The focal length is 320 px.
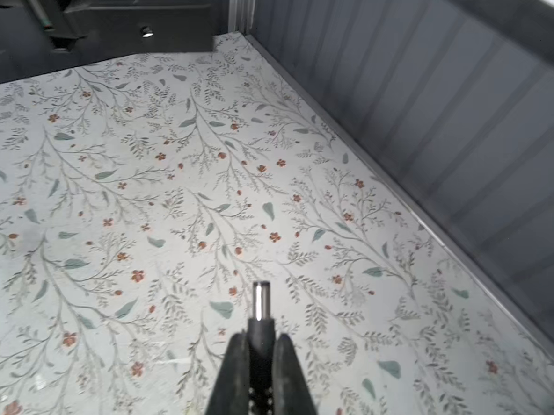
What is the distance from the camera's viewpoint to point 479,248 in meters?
0.545

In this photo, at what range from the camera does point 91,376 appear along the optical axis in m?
0.366

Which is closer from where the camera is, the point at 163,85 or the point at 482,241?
the point at 482,241

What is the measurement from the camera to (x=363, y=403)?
0.407m

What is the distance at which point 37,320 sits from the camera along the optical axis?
0.381m

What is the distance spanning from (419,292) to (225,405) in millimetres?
483

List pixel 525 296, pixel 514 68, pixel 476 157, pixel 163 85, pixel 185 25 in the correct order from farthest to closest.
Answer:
pixel 163 85 → pixel 525 296 → pixel 476 157 → pixel 514 68 → pixel 185 25

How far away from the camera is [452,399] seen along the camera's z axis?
1.409ft

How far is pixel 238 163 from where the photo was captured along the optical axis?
1.824 ft

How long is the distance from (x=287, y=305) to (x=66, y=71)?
23.67 inches

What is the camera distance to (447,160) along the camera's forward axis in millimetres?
524

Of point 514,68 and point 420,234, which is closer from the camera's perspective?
point 514,68

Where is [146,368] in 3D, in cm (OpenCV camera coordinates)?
(-15.2, 17.2, 37.9)

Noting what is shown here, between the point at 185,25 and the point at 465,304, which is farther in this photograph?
the point at 465,304

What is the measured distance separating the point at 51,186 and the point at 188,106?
0.888ft

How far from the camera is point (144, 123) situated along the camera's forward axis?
56.4cm

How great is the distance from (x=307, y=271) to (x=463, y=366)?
23.0 centimetres

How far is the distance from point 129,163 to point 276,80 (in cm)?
36.8

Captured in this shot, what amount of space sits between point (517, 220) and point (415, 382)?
10.20 inches

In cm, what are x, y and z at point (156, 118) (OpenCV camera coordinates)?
(-23.0, -16.0, 57.4)

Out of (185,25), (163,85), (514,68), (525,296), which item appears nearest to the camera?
(185,25)

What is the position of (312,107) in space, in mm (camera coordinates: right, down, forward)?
(74, -205, 669)

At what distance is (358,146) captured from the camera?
0.634 m
